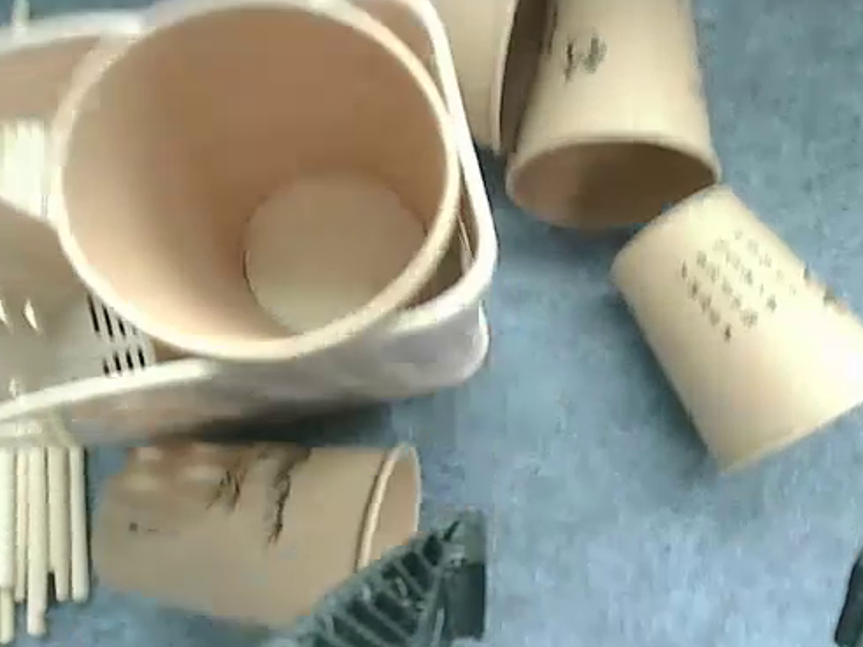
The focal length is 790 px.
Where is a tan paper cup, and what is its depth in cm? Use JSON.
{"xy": [230, 532], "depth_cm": 23.7}
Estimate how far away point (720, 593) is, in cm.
30.0
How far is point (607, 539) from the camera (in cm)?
30.0
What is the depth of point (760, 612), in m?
0.300
